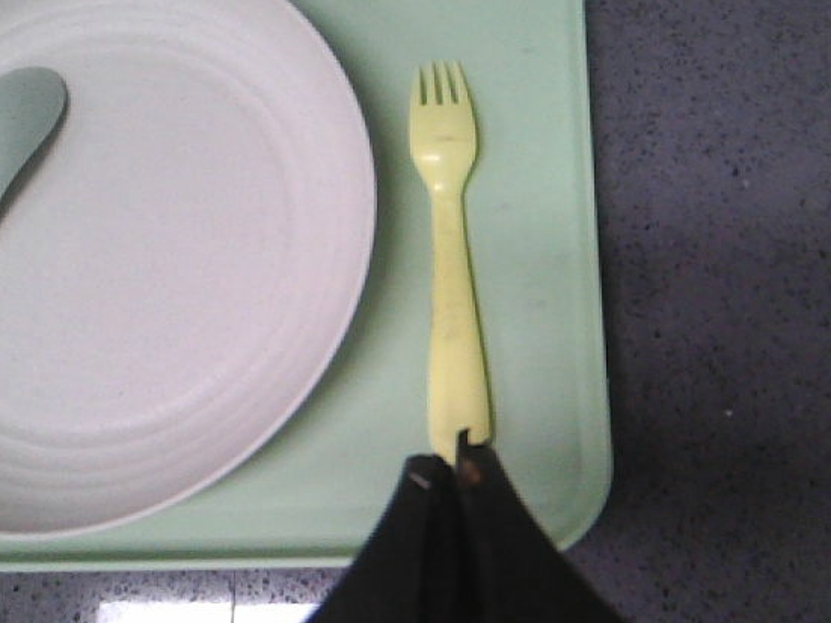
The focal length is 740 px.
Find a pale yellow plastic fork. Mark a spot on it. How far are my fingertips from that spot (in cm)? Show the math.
Where the fingertips would meet: at (457, 510), depth ≈ 11.7 cm
Pale yellow plastic fork: at (441, 109), depth ≈ 29.3 cm
Ahead = object depth - fingertip depth = 29.3 - 11.7 = 17.6 cm
Right of the fingertips ≈ -0.2 cm
Down from the fingertips ≈ -11.0 cm
Total distance = √(ahead² + right² + down²) = √(17.6² + (-0.2)² + (-11.0)²) = 20.8 cm
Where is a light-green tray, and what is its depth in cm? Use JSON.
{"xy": [303, 504], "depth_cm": 26.8}
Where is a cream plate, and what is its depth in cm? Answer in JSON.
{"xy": [166, 285], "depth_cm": 28.8}
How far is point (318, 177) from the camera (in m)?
0.29
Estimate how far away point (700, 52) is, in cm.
29.8
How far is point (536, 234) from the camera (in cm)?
28.4
